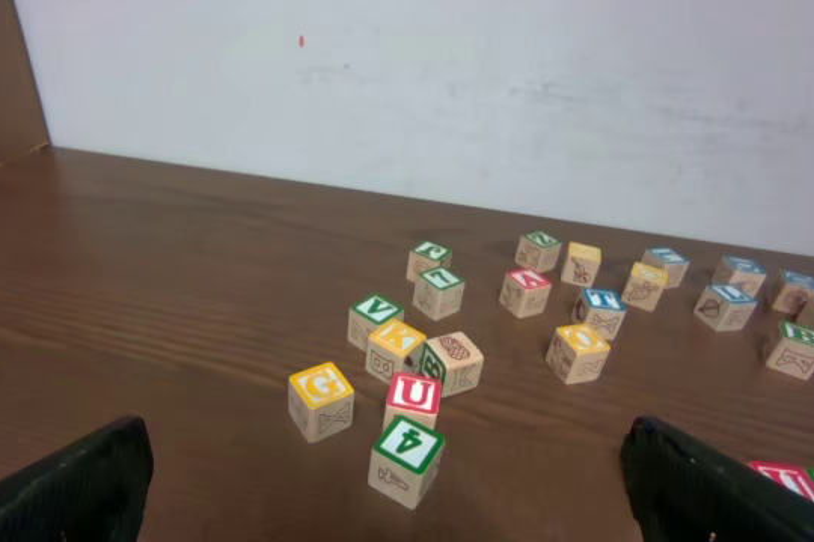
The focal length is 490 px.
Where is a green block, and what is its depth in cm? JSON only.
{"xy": [412, 443], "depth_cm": 26.2}
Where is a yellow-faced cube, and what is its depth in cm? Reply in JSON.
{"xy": [648, 277], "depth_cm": 43.9}
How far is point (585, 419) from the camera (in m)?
0.328
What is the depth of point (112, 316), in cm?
37.2
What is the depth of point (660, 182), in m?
0.572
